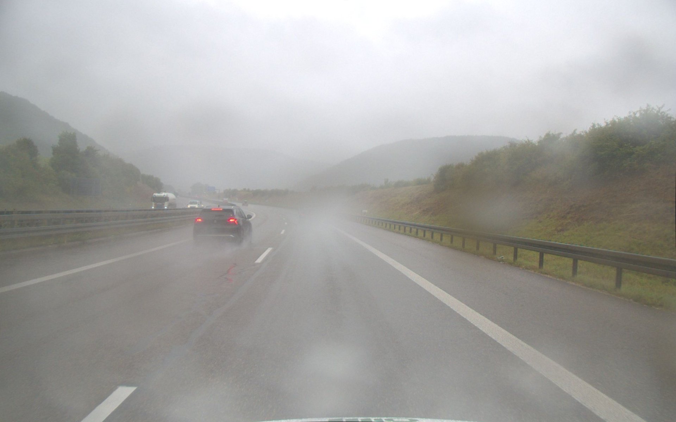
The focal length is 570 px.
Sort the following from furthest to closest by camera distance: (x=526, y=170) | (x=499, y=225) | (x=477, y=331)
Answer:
(x=526, y=170) → (x=499, y=225) → (x=477, y=331)

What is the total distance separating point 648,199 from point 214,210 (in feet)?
52.4

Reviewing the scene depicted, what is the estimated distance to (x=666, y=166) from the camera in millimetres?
23651

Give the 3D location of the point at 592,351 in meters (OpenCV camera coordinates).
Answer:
(2.73, 1.51, 6.23)

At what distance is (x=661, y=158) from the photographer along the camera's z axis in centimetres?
2420

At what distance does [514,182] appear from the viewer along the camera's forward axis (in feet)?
131

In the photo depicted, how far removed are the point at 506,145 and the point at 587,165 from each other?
16608 millimetres

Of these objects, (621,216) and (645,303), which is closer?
(645,303)

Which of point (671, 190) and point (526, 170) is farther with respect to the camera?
point (526, 170)

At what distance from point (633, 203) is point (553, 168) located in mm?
13094

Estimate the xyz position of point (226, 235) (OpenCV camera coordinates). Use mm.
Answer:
(-4091, 930, 19890)

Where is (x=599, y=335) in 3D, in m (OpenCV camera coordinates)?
(3.16, 1.50, 7.02)

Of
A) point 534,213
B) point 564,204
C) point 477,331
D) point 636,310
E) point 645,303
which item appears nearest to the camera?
point 477,331

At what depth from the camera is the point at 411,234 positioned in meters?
34.1

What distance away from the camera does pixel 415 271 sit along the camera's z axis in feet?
45.8

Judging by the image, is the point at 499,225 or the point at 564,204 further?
the point at 499,225

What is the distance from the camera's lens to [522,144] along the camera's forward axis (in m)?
39.7

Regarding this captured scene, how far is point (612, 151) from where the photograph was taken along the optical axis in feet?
87.1

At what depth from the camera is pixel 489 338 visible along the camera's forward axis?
695cm

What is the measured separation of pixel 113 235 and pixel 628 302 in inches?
945

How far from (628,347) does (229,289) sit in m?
6.89

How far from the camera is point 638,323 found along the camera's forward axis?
7.72 m

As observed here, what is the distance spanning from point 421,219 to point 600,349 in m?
44.4
